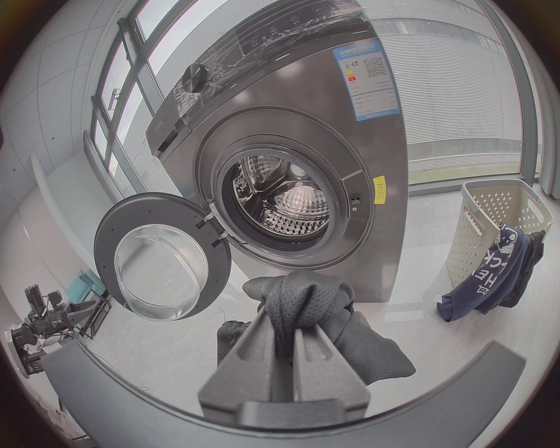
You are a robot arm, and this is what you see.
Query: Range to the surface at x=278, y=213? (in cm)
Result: 69.1 cm
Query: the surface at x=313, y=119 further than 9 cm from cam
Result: Yes
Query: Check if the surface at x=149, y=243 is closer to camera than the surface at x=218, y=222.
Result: Yes
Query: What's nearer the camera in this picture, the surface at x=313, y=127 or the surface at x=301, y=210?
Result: The surface at x=313, y=127
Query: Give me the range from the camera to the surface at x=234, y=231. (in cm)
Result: 48.2 cm
